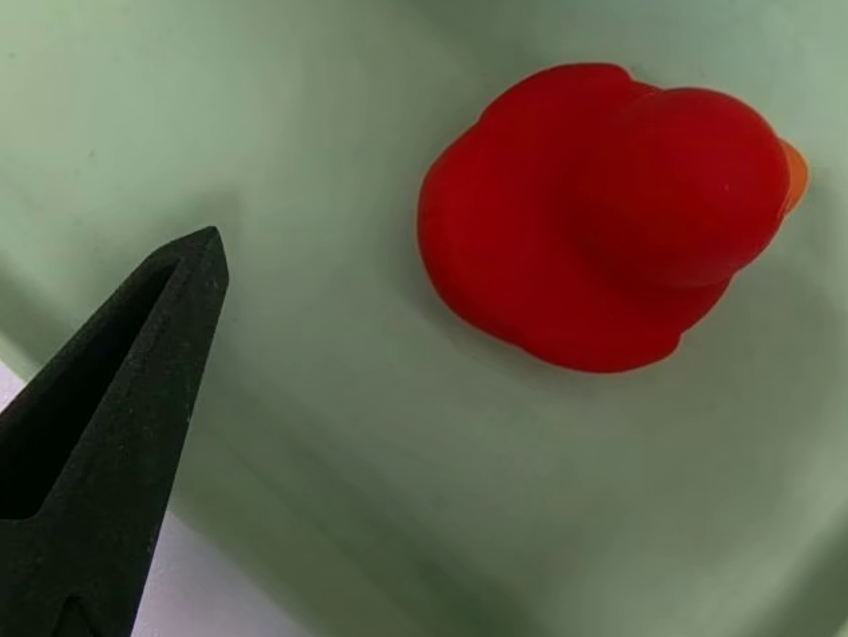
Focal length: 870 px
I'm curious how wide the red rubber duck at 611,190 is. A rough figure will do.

4 centimeters.

